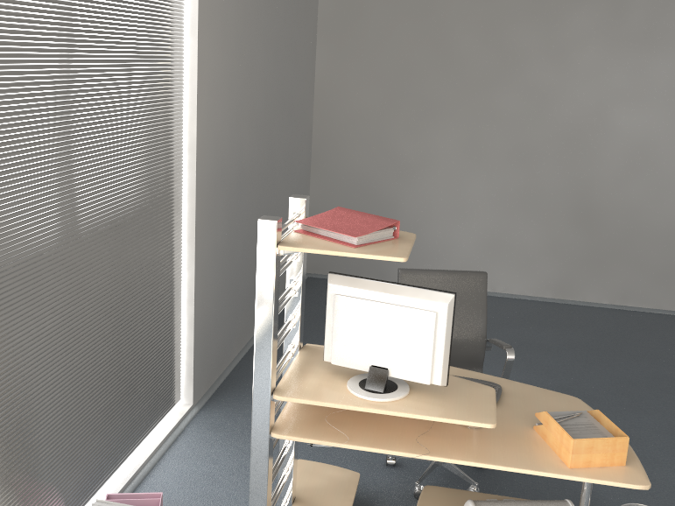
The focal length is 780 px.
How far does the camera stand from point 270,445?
3.03 meters

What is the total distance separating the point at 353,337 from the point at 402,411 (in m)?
0.36

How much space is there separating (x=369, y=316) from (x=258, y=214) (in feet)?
9.40

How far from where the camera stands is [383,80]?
23.3ft

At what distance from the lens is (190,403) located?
4716mm

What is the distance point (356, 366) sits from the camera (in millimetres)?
3088

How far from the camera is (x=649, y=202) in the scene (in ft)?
22.7

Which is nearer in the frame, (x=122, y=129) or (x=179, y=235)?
(x=122, y=129)

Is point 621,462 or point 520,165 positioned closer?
point 621,462

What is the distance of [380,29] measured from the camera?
275 inches

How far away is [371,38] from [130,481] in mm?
4594

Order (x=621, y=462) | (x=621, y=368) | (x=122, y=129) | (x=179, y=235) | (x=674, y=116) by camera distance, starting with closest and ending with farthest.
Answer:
(x=621, y=462) < (x=122, y=129) < (x=179, y=235) < (x=621, y=368) < (x=674, y=116)

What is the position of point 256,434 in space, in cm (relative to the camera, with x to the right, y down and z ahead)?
(-31, 70, 301)

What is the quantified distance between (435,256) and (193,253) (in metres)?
3.41

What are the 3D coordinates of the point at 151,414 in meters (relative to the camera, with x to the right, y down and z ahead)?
(-1.01, 0.88, 4.26)

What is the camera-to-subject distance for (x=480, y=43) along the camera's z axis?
6.86 m

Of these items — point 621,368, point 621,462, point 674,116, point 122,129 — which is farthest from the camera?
point 674,116

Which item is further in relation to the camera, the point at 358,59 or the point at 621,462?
the point at 358,59

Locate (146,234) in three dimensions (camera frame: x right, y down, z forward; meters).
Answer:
(-0.97, -0.10, 3.94)

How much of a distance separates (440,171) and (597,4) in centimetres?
196

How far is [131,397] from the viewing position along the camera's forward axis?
3.97 m

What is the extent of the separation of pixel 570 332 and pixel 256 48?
11.3ft

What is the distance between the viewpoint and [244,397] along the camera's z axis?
4955mm
